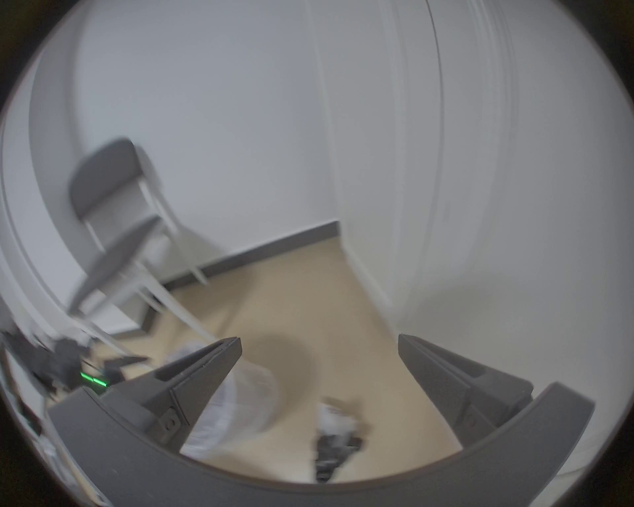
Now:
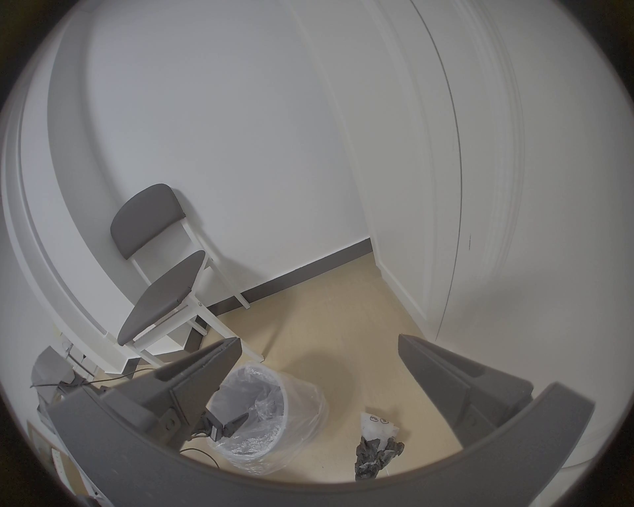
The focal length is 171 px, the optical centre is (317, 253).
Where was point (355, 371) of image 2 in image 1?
[312, 358]
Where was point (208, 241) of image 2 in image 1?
[165, 207]
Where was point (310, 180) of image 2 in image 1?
[283, 150]
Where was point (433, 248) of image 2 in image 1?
[408, 224]
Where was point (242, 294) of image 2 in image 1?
[198, 268]
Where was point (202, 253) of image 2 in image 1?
[158, 218]
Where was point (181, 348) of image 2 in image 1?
[136, 325]
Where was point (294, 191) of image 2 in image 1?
[264, 159]
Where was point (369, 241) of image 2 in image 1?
[336, 224]
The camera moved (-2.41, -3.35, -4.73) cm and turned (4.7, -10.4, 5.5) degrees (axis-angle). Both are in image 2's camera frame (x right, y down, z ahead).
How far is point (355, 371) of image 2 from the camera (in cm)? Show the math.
Same point in image 1: (312, 358)
Lens distortion: too large to triangulate
Depth by eye ≈ 48.5 cm
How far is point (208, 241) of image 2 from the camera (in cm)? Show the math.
Same point in image 1: (165, 207)
Lens distortion: too large to triangulate
Depth by eye ≈ 73.5 cm
